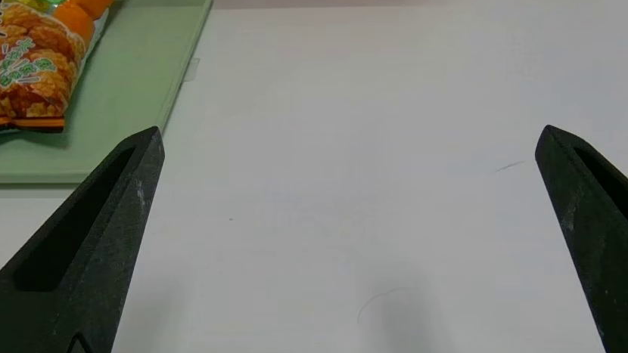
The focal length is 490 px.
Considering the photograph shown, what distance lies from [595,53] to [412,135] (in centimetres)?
17.6

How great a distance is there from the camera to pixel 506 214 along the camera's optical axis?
24.7 cm

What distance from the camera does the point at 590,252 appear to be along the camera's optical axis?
96 millimetres

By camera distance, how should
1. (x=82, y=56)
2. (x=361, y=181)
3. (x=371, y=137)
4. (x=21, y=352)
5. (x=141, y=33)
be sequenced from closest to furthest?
1. (x=21, y=352)
2. (x=361, y=181)
3. (x=371, y=137)
4. (x=82, y=56)
5. (x=141, y=33)

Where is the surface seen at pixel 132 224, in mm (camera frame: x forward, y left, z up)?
(99, 37, -10)

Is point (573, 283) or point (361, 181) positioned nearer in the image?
point (573, 283)

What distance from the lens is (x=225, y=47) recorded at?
1.223ft

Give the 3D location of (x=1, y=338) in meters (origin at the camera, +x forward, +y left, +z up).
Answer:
(0.064, 0.041, -0.021)

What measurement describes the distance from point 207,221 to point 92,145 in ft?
0.322

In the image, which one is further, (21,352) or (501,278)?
(501,278)

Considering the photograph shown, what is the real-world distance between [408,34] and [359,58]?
5.4cm

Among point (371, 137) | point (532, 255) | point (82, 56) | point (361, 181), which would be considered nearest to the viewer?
point (532, 255)

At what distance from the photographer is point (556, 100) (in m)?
0.317

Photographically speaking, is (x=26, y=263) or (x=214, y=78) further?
(x=214, y=78)

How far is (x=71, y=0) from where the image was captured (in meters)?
0.340

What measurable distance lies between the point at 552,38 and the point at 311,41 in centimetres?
18.5

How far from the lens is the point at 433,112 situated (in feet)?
1.015

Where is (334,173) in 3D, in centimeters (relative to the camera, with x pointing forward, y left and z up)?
(27.0, -1.1, 0.2)

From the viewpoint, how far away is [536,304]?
21.0cm

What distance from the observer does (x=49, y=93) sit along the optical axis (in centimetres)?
27.1

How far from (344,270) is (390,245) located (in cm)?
2.6

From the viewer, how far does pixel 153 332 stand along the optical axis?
203 millimetres

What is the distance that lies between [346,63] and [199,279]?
0.197 m
